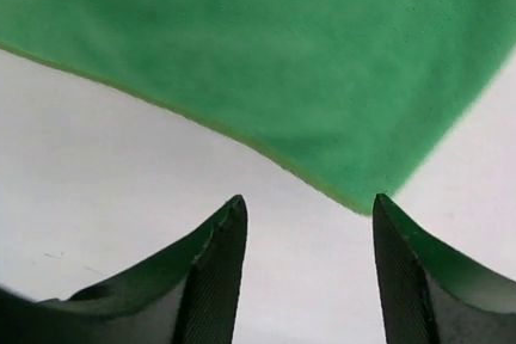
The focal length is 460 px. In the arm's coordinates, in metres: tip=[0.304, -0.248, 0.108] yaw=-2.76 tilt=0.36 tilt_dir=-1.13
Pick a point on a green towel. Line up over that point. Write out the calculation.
Green towel: pixel (286, 2)
Going straight down, the gripper lands at: (312, 91)
Gap right in the picture ≈ -0.011 m
Gap up in the picture ≈ 0.043 m
Picture right, in the arm's axes = (cos(yaw), sin(yaw)) = (cos(-2.76), sin(-2.76)) = (-0.928, -0.372)
Picture up, in the arm's axes = (-sin(yaw), cos(yaw)) = (0.372, -0.928)
Move = gap right × picture right + gap up × picture up = -0.011 × (-0.928, -0.372) + 0.043 × (0.372, -0.928) = (0.026, -0.036) m
New position = tip + move = (0.304, -0.248) + (0.026, -0.036) = (0.330, -0.284) m
Distance to move = √(0.026² + (-0.036)²) = 0.044 m
Lined up to begin with (within 0.02 m)? 0.044 ≥ 0.02, so no
